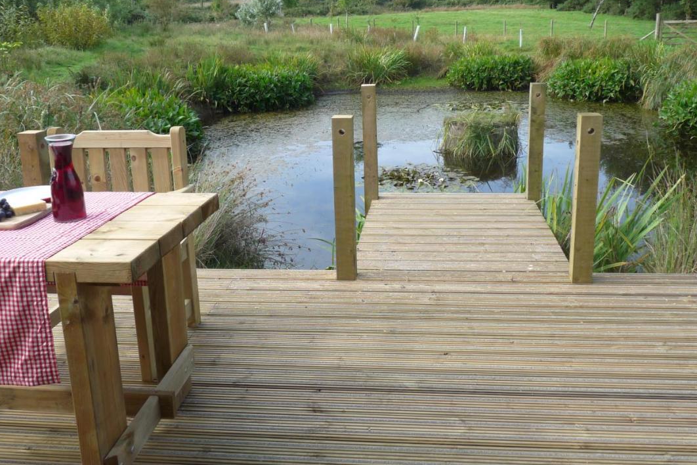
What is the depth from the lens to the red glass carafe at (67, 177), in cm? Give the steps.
Edge pixels: (60, 133), (70, 221)
Actual size parallel to the image plane ≈ 26.4 cm
Apparent size = √((70 - 60)² + (221 - 133)²) = 89 px
Focal length ≈ 660 px
Depth = focal length · actual size / apparent size = 660 · 26.4 / 89 = 195.8 cm
